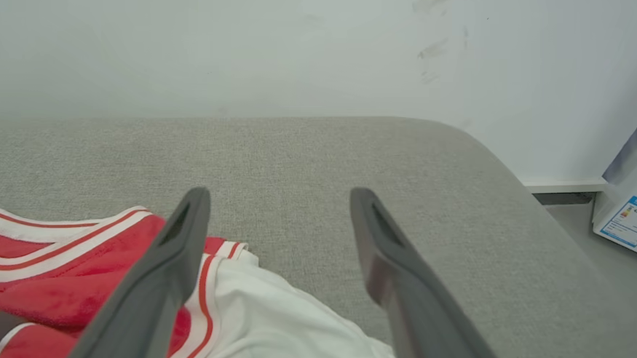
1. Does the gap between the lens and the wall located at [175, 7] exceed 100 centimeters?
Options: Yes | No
No
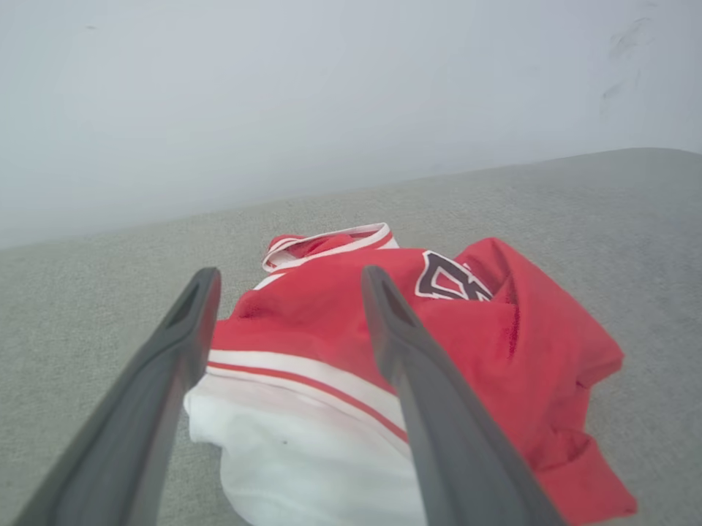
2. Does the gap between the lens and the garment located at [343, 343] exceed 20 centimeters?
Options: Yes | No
No
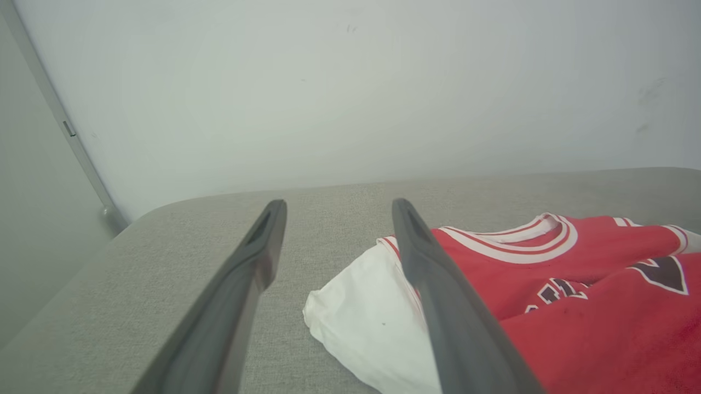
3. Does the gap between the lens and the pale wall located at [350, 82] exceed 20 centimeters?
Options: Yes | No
Yes
